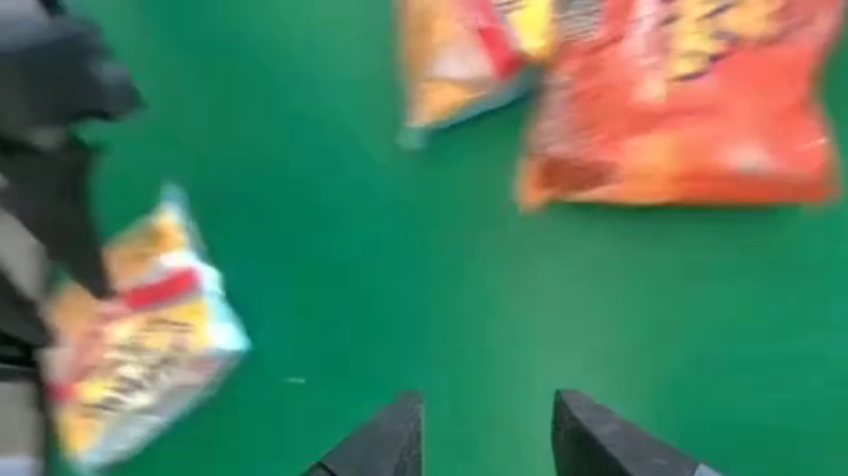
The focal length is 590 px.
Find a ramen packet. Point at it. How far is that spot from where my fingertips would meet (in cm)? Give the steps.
Where the fingertips would meet: pixel (503, 425), depth ≈ 10.9 cm
Ramen packet: pixel (679, 119), depth ≈ 23.9 cm
Forward = object depth - fingertip depth = 23.9 - 10.9 = 13.0 cm
Right of the fingertips ≈ 8.4 cm
Down from the fingertips ≈ -10.2 cm
Total distance = √(forward² + right² + down²) = √(13.0² + 8.4² + (-10.2)²) = 18.5 cm
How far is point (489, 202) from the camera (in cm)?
30.5
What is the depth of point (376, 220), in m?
0.329
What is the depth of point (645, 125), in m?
0.247
